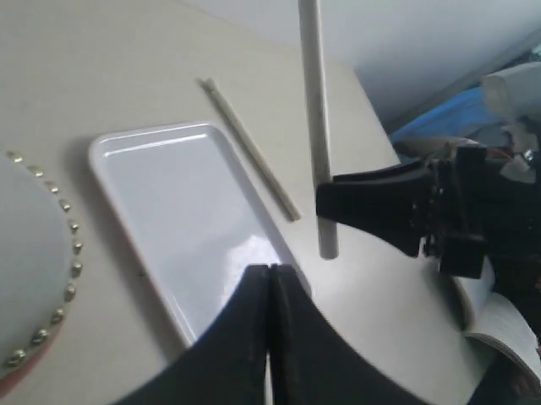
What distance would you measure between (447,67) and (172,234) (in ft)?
3.536

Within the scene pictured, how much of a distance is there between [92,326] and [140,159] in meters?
0.170

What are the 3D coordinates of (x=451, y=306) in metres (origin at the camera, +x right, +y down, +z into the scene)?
(0.323, 0.218, 0.743)

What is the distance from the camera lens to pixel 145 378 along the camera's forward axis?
12.54 inches

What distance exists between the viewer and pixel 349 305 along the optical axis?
54.0 centimetres

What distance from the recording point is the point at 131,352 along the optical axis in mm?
320

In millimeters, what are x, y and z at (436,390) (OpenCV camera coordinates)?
(230, 285, 578)

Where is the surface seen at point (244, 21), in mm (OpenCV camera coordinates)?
(-42, -280, 722)

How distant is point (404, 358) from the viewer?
565 millimetres

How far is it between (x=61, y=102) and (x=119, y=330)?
0.216m

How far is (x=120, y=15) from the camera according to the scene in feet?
1.705

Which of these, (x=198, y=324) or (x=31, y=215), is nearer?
(x=31, y=215)

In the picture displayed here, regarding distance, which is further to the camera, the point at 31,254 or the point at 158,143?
the point at 158,143

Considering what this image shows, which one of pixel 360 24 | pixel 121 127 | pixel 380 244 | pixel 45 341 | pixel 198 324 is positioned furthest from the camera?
pixel 360 24

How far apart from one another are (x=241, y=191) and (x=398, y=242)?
0.269 meters

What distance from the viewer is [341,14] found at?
31.41 inches

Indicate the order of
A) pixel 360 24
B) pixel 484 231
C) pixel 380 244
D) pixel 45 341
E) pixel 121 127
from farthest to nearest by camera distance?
pixel 360 24, pixel 380 244, pixel 121 127, pixel 484 231, pixel 45 341

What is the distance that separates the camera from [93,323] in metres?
0.312

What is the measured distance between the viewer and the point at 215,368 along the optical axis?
0.068 meters

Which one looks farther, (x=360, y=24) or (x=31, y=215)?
(x=360, y=24)

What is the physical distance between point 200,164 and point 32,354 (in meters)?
0.305

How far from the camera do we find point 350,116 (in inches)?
34.05

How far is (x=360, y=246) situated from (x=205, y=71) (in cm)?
34.4
